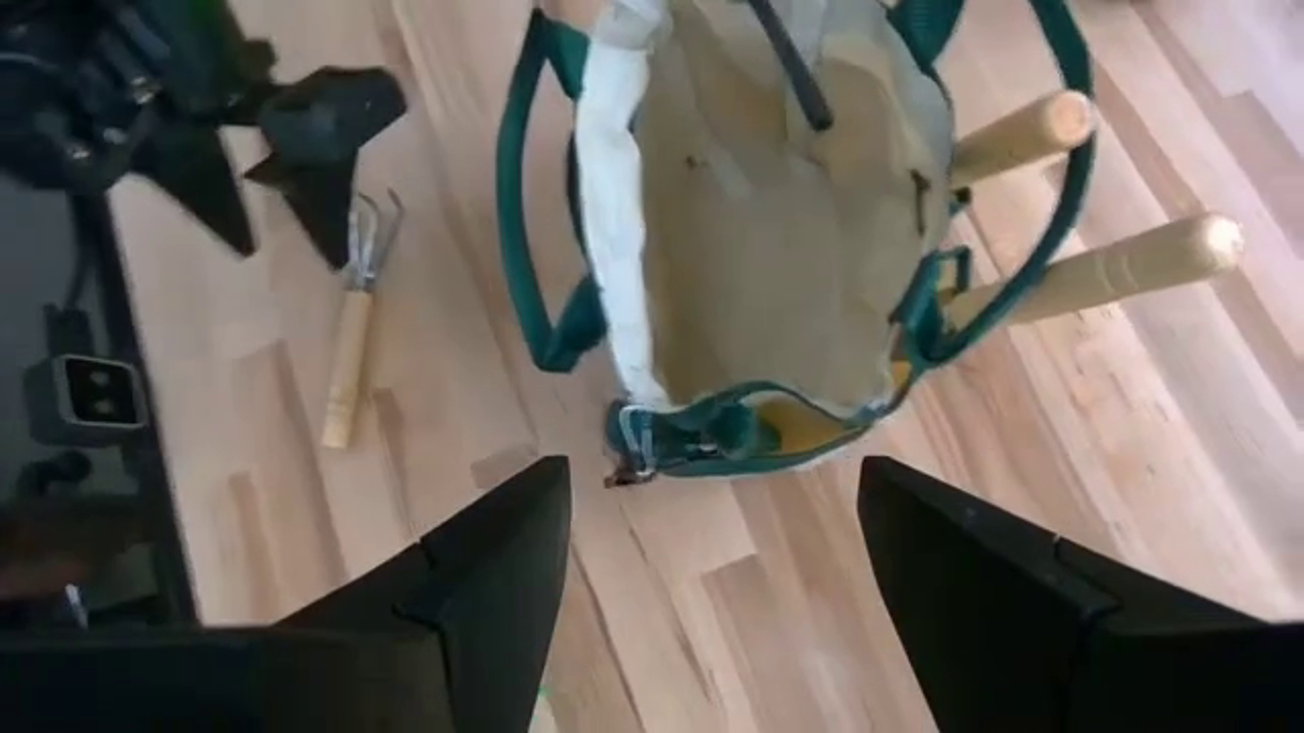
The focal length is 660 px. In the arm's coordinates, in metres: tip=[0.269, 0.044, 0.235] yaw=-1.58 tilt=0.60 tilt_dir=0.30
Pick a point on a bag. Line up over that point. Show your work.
Bag: pixel (763, 214)
Going straight down, the gripper lands at: (782, 497)
Offset right in the picture ≈ -0.005 m
Offset up in the picture ≈ 0.158 m
Picture right, in the arm's axes = (cos(yaw), sin(yaw)) = (cos(-1.58), sin(-1.58)) = (-0.009, -1.000)
Picture up, in the arm's axes = (-sin(yaw), cos(yaw)) = (1.000, -0.009)
Move = offset right × picture right + offset up × picture up = -0.005 × (-0.009, -1.000) + 0.158 × (1.000, -0.009) = (0.158, 0.004) m
New position = tip + move = (0.269, 0.044) + (0.158, 0.004) = (0.427, 0.048) m
Distance to move = √(0.158² + 0.004²) = 0.158 m
Lined up already (within 0.02 m)? 0.158 ≥ 0.02, so no
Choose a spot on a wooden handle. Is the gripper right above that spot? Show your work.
Wooden handle: pixel (351, 336)
Going straight down, the gripper lands at: (782, 497)
Offset right in the picture ≈ -0.250 m
Offset up in the picture ≈ 0.094 m
Picture right, in the arm's axes = (cos(yaw), sin(yaw)) = (cos(-1.58), sin(-1.58)) = (-0.009, -1.000)
Picture up, in the arm's axes = (-sin(yaw), cos(yaw)) = (1.000, -0.009)
Move = offset right × picture right + offset up × picture up = -0.250 × (-0.009, -1.000) + 0.094 × (1.000, -0.009) = (0.096, 0.249) m
New position = tip + move = (0.269, 0.044) + (0.096, 0.249) = (0.365, 0.293) m
Distance to move = √(0.096² + 0.249²) = 0.267 m
Lined up (within 0.02 m)? 0.267 ≥ 0.02, so no
